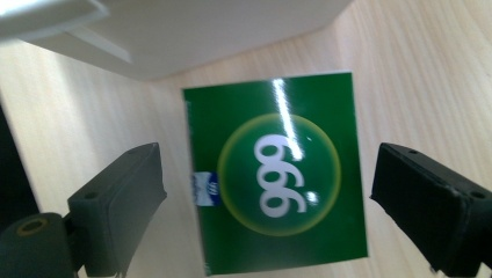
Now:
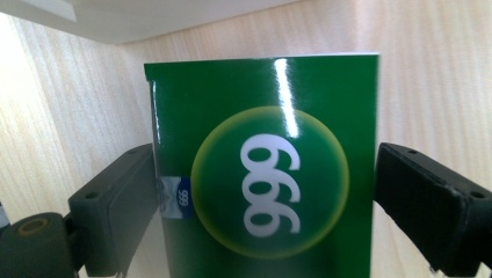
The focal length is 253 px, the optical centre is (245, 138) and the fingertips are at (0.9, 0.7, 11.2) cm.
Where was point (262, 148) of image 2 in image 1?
[270, 145]
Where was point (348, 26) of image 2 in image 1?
[333, 54]
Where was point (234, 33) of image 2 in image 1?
[241, 65]
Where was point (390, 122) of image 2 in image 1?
[378, 130]
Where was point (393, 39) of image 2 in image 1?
[372, 62]
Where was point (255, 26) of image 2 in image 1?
[257, 59]
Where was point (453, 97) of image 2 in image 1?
[429, 106]
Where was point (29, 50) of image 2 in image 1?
[74, 90]
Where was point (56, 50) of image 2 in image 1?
[97, 89]
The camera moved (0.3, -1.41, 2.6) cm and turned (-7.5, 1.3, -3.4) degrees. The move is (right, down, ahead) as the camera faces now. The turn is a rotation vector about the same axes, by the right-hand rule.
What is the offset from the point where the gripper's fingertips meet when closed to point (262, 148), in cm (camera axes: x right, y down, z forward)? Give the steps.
In image 1: (270, 145)
Lens distortion: small
Corrected for the turn = (270, 145) rotated by (7.5, -1.3, 3.4) degrees = (265, 113)
Parallax in y = 113 - 148 = -35 px
Pixels from centre = 113 - 138 = -25 px
Depth = (focal length · move down - pixels from centre · move ahead) / parallax = (253 · (-1.41) - (-25) · 2.6) / (-35) = (-356.73 - (-65)) / (-35) = -291.73 / (-35) = 8.3 cm
Right of the camera = (x - centre x) · depth / focal length = (262 - 245) · 8.3 / 253 = 0.6 cm
Down from the camera = (y - centre y) · depth / focal length = (148 - 138) · 8.3 / 253 = 0.3 cm
Offset = (right, down, depth) - fingertips = (0.6, 0.3, 8.3) - (0.9, 0.7, 11.2) = (-0.3, -0.4, -2.9) cm
Between the fingers? maybe
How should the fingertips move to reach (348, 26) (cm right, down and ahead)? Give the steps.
In image 1: (333, 54)
Lens distortion: small
Corrected for the turn = (333, 54) rotated by (7.5, -1.3, 3.4) degrees = (337, 22)
Parallax in x = 337 - 348 = -11 px
Pixels from centre = 337 - 245 = 92 px
Depth = (focal length · move right - pixels from centre · move ahead) / parallax = (253 · 0.3 - 92 · 2.6) / (-11) = (75.9 - 239.2) / (-11) = -163.3 / (-11) = 14.8 cm
Right of the camera ≈ 6.1 cm
Down from the camera ≈ -6.7 cm
Offset = (right, down, depth) - fingertips = (6.1, -6.7, 14.8) - (0.9, 0.7, 11.2) = (5.2, -7.4, 3.6) cm
Between the fingers? no
